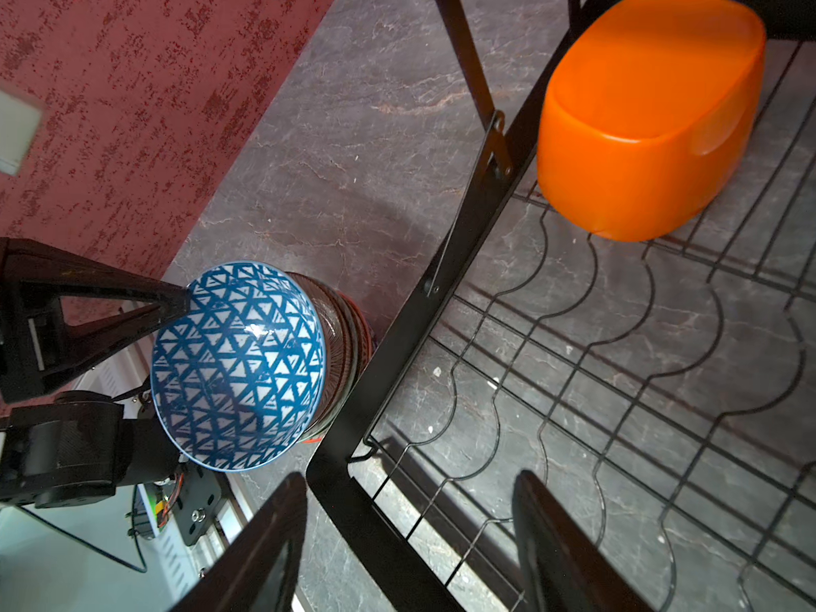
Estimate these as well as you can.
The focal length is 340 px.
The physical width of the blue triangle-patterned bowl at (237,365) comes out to 11 centimetres.
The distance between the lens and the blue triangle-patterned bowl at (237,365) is 25 centimetres.
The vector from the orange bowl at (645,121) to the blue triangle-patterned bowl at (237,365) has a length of 28 centimetres.
